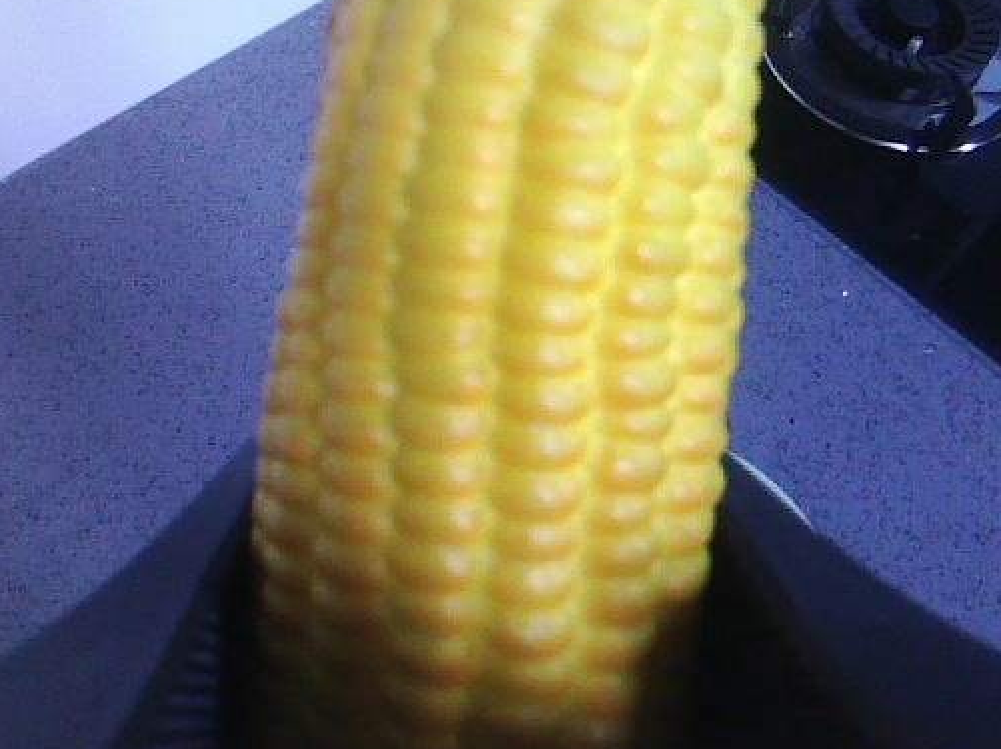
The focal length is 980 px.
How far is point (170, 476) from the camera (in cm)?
47.1
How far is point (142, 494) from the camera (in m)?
0.47
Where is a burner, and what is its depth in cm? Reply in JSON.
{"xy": [888, 40], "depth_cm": 60.9}
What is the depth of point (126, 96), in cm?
58.5
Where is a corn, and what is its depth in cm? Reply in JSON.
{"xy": [494, 424], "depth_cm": 8.3}
